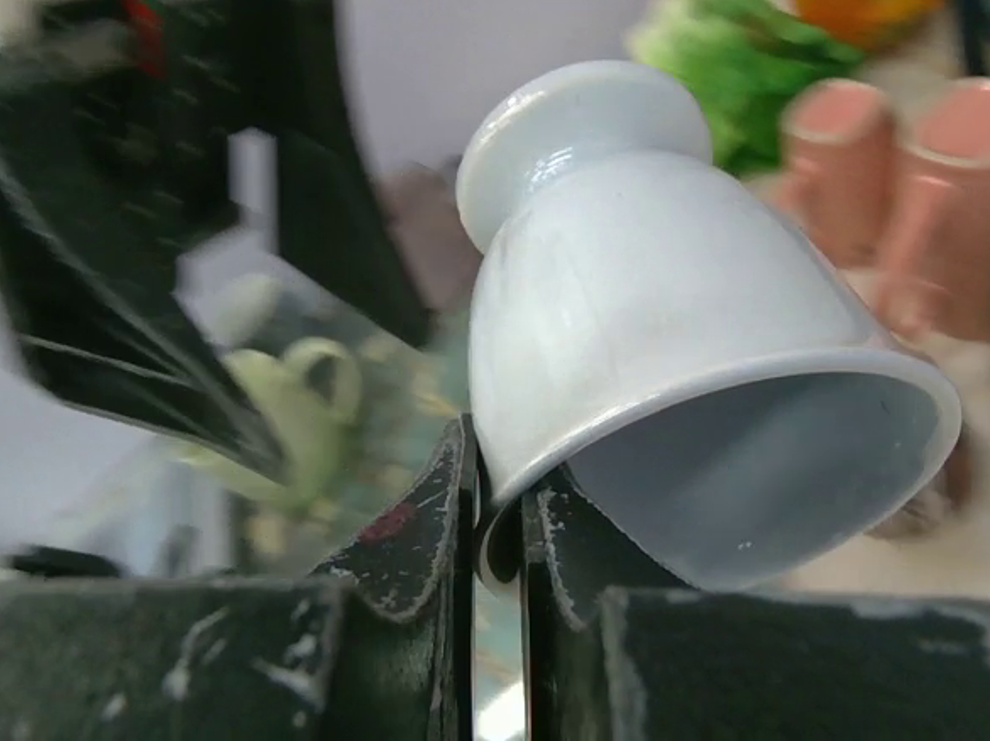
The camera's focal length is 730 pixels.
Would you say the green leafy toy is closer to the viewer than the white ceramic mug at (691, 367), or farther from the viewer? farther
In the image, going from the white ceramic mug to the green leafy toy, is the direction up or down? up
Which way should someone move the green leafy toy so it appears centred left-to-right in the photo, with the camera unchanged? left
